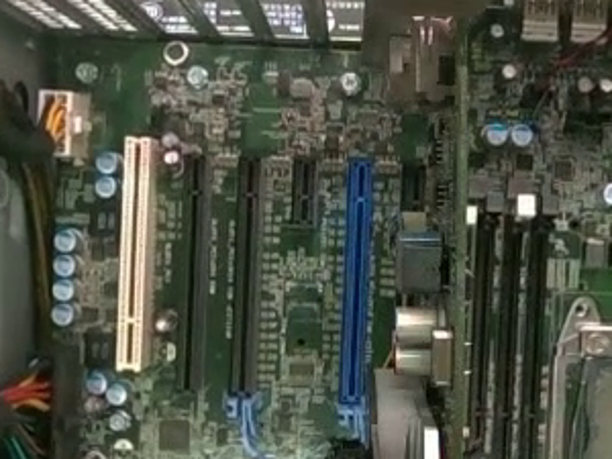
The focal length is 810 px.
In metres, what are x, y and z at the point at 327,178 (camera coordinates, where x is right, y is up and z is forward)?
(0.009, 0.019, 0.305)

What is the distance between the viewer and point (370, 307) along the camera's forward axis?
0.30 metres

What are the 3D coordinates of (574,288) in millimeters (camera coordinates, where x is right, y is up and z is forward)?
(103, -23, 300)

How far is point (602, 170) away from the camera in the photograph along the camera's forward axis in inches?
11.79

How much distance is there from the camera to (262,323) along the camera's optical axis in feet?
1.01

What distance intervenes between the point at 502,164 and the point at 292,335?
0.338 feet

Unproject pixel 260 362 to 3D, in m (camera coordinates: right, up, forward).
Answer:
(-0.017, -0.050, 0.308)

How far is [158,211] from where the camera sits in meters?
0.31

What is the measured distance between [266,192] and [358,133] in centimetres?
4.1

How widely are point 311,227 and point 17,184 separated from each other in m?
0.11

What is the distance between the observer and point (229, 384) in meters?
0.31

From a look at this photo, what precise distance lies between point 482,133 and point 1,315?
0.606 feet

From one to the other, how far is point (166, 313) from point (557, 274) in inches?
5.86

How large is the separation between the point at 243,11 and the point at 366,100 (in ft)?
0.21

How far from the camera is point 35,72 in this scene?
0.998 feet

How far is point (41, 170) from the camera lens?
30.0cm

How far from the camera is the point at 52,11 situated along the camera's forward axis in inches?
10.62

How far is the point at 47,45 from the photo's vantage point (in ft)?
1.01
